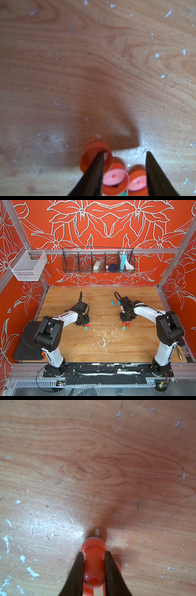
1. How far away from the viewer does point <137, 35> sit (centimetres)?
About 8.2 cm
2. How far away from the viewer does the orange-red open round plastic cap at <89, 158> sit (centimetres)?
About 9.8 cm
3. How far away from the viewer does point <31, 87> sit (centimetres)?
About 8.9 cm
4. How far away from the viewer does point <188, 22> sit (centimetres)?
About 7.9 cm
5. How far away from the viewer does point <38, 50> sit (centimetres)?
About 8.5 cm
6. How far away from the viewer does point <113, 82> sit (centimetres)?
About 8.9 cm
7. Report the depth value at point <148, 158>. (in centimetres)
About 7.9 cm
